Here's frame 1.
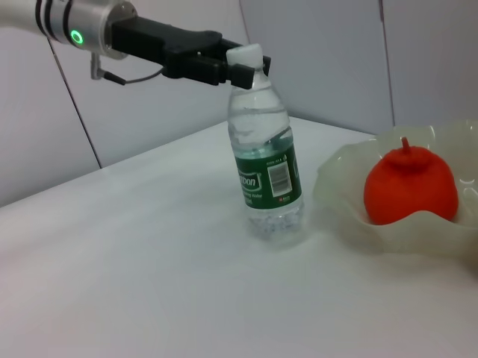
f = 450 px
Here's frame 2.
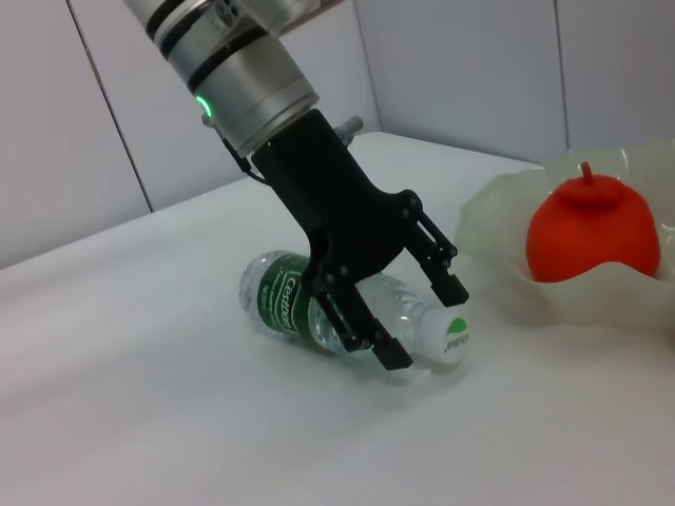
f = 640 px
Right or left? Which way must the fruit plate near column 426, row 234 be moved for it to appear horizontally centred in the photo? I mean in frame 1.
Left.
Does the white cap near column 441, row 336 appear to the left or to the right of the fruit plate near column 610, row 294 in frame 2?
Left.
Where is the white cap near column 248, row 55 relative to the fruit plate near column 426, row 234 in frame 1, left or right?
Left.
